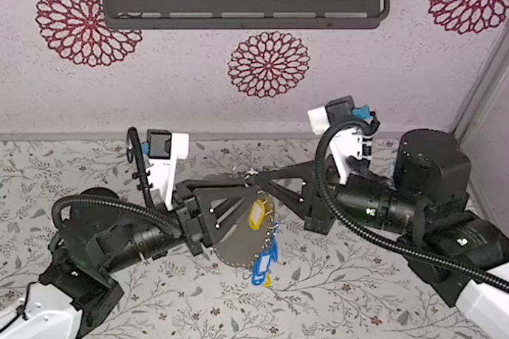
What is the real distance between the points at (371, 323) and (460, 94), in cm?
57.2
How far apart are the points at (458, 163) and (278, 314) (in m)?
0.512
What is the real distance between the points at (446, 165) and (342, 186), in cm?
11.9
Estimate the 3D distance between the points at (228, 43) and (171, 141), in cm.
54.6
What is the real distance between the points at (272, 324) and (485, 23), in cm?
72.2
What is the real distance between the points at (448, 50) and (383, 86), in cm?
14.0
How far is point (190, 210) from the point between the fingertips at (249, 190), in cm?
8.8
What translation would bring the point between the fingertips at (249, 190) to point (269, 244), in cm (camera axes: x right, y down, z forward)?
3.2, 7.1, 4.3
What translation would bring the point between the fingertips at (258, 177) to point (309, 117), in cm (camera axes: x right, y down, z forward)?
4.6, -6.5, -7.0
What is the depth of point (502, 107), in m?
1.144
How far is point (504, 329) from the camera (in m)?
0.496
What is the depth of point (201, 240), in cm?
63.2
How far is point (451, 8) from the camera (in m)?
1.045
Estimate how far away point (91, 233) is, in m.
0.567
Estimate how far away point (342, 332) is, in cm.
94.4
